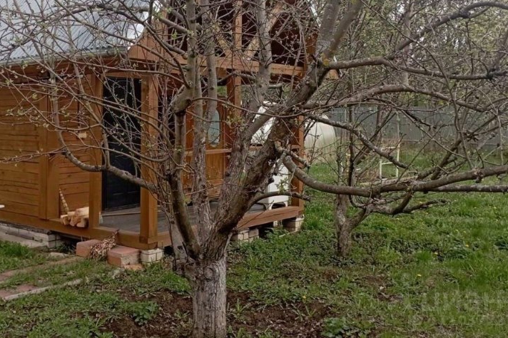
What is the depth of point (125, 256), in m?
6.45
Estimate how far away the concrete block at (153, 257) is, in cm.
650.4
